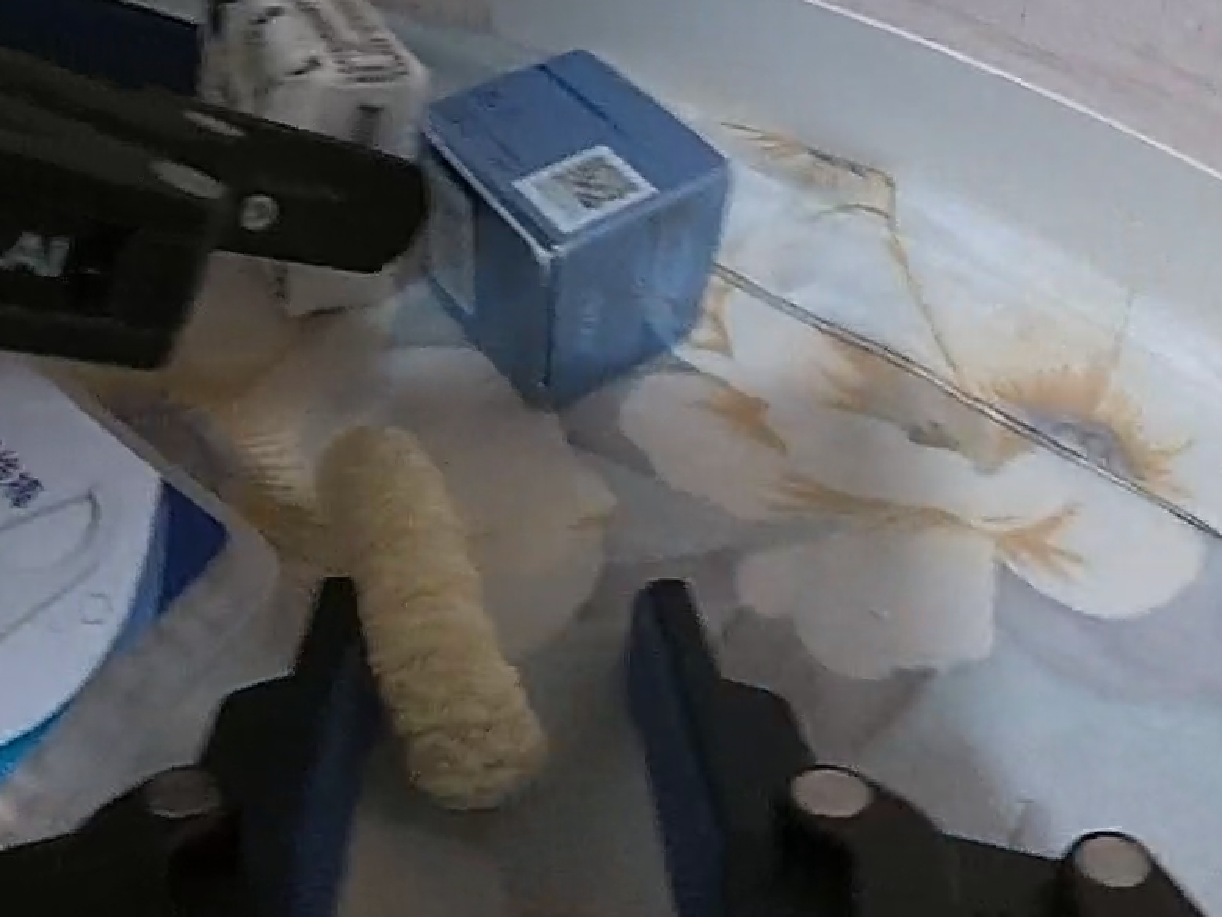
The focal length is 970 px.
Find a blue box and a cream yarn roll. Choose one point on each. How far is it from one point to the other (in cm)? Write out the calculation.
Blue box: pixel (589, 240), depth ≈ 14.5 cm
Cream yarn roll: pixel (441, 632), depth ≈ 12.1 cm
Offset in the image plane ≈ 5.7 cm
Depth offset = 14.5 − 12.1 = 2.4 cm
Distance = √(offset in the image plane² + depth offset²) = √(5.7² + 2.4²) = 6.2 cm
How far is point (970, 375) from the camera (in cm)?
17.0
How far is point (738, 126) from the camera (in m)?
0.21
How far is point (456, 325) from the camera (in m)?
0.18
